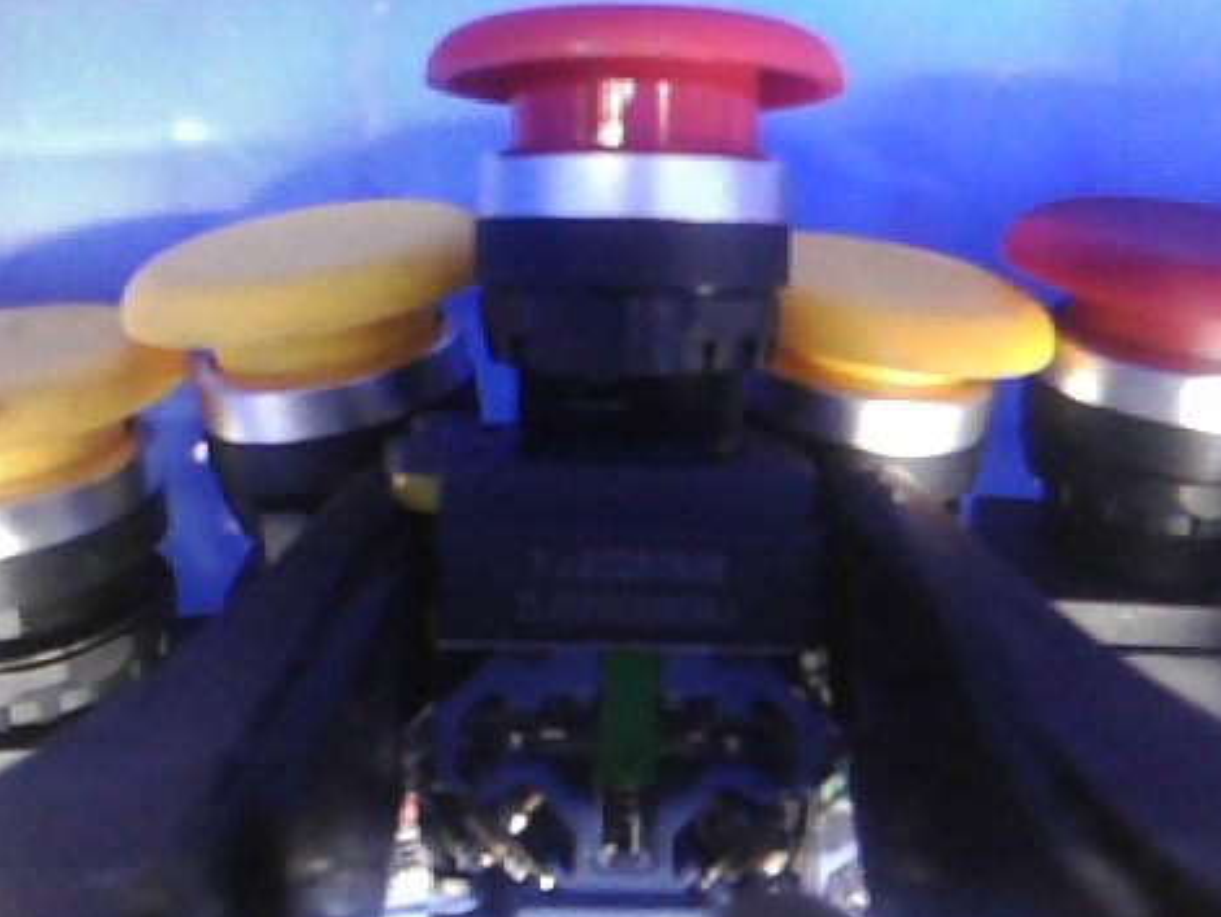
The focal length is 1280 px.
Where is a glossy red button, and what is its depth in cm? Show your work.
Location: (655, 79)
Edge pixels: (427, 76), (840, 81)
Size in pixels = √((840 − 427)² + (81 − 76)²) = 413 px
Physical size ≈ 3.5 cm
Distance from the camera = focal length × physical size / size in pixels = 1280 × 3.5 / 413 = 10.8 cm
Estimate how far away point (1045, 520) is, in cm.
14.3
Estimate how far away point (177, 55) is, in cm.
14.8
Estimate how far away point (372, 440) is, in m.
0.121
